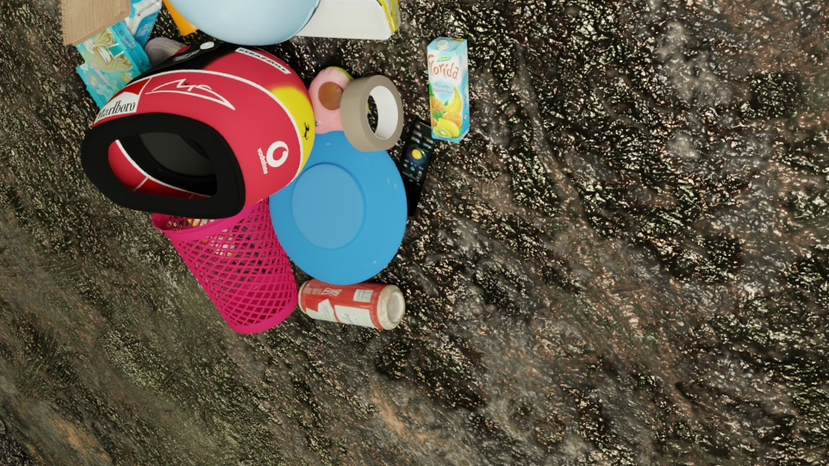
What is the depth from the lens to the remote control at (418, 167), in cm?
104.5
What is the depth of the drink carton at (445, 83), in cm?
93.7
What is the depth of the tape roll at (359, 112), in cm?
98.7
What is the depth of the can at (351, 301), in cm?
122.5
